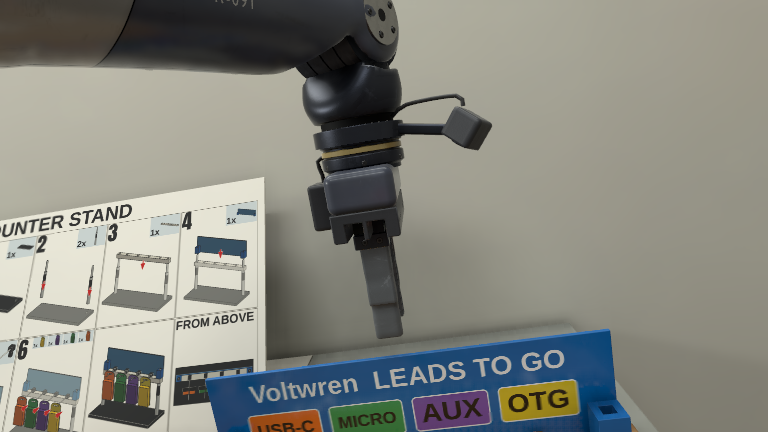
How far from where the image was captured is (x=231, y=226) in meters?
0.553

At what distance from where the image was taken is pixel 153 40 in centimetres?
20.3

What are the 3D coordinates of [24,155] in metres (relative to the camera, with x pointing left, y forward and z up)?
(0.509, 0.645, 0.086)

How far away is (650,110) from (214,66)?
0.544 m

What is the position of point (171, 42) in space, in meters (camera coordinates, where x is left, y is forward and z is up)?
(0.098, 0.210, 0.080)

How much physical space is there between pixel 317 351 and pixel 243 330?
0.183 m

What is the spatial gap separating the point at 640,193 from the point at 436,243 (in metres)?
0.273

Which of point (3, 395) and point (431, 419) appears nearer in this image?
point (431, 419)

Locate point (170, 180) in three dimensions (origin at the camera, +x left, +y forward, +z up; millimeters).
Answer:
(298, 636, 50)

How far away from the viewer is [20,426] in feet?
1.674

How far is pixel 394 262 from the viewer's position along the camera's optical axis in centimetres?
38.4

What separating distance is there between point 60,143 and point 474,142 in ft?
2.002

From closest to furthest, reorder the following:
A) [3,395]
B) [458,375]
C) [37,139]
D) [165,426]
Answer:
[458,375] → [165,426] → [3,395] → [37,139]

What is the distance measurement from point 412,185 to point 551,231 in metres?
0.196

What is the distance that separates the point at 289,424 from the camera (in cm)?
39.5

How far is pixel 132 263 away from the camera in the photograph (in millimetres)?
557

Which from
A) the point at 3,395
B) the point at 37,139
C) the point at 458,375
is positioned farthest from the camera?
the point at 37,139

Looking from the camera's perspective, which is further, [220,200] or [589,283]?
[589,283]

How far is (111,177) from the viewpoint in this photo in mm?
641

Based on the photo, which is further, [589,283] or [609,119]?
[589,283]

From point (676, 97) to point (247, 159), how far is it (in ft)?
1.839

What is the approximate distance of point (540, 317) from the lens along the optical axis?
2.074 feet

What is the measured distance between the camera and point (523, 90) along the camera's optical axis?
58.3cm
